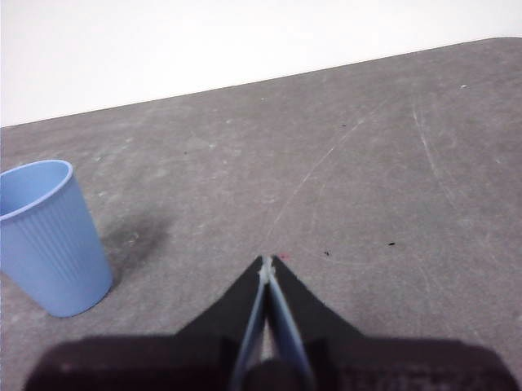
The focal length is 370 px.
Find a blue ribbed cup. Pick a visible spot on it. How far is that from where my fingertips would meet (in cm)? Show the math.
Where the fingertips would meet: pixel (267, 265), depth ≈ 13.4 cm
Blue ribbed cup: pixel (51, 248), depth ≈ 25.9 cm
Forward = object depth - fingertip depth = 25.9 - 13.4 = 12.5 cm
Right of the fingertips ≈ -15.1 cm
Down from the fingertips ≈ 1.3 cm
Straight-line distance = √(forward² + right² + down²) = √(12.5² + (-15.1)² + 1.3²) = 19.6 cm
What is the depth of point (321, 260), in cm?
29.4
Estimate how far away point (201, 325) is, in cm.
8.3
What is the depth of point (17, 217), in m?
0.237
